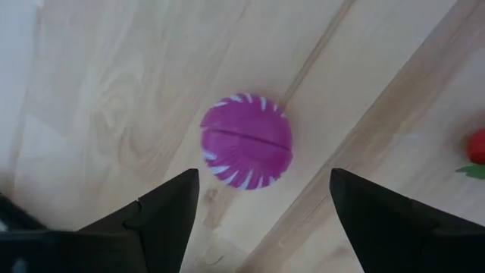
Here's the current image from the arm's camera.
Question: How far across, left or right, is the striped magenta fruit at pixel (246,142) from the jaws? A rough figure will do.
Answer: left by 1 centimetre

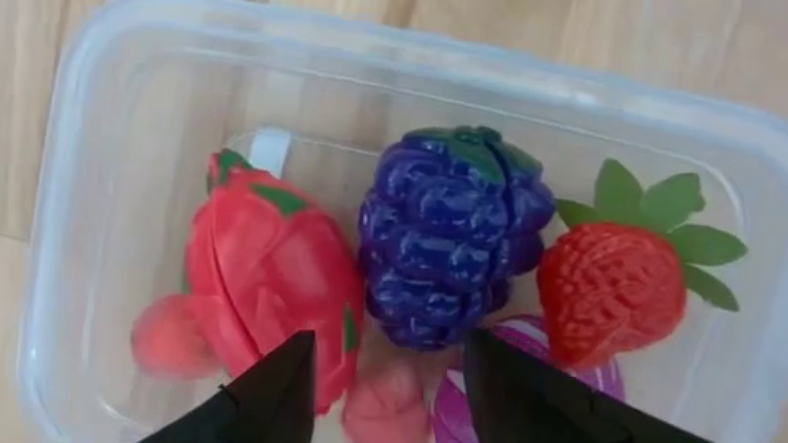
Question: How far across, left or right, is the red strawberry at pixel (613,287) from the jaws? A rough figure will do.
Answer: right by 5 centimetres

